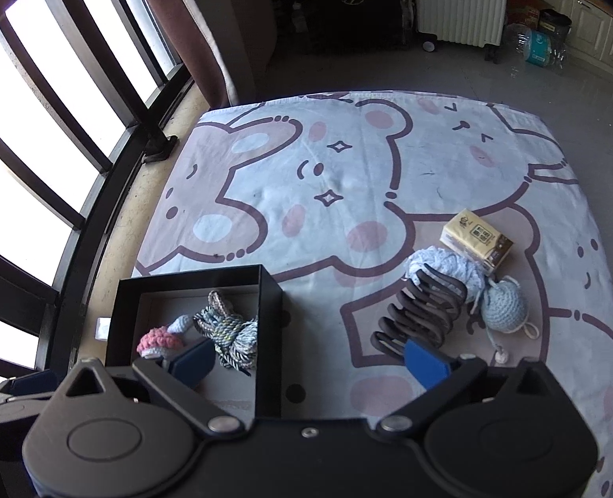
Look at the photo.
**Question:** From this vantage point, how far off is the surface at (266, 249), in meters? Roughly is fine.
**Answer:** About 0.35 meters.

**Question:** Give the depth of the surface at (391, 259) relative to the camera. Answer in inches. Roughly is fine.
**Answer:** About 13 inches.

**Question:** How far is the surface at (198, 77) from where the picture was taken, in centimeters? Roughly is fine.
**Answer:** About 54 centimeters.

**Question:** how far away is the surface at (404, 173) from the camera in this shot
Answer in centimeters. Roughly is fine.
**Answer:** About 37 centimeters.

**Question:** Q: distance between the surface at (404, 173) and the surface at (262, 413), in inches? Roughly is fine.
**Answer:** About 13 inches.

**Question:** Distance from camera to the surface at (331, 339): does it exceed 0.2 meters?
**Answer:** Yes.

